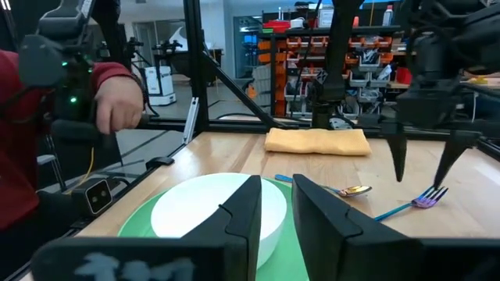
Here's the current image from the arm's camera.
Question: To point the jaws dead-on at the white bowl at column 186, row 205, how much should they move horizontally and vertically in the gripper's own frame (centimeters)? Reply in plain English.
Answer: In gripper coordinates, pointing the fingers straight at the white bowl at column 186, row 205 calls for a shift of 8.9 centimeters to the left and 12.3 centimeters down.

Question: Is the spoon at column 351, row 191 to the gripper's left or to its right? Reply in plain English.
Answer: The lateral correction needed for the spoon at column 351, row 191 is to the right.

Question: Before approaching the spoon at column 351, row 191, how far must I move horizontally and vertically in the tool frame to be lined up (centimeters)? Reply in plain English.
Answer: The alignment correction needed for the spoon at column 351, row 191 in the end effector's frame is 15.6 centimeters to the right and 16.9 centimeters down.

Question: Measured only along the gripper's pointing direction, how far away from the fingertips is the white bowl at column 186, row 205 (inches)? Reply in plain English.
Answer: Measured along the approach axis, the fingertips are short of the white bowl at column 186, row 205 by 6.4 inches.

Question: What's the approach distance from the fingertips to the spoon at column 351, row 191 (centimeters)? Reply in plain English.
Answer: The axial distance from the jaws to the spoon at column 351, row 191 is 26.8 centimeters.

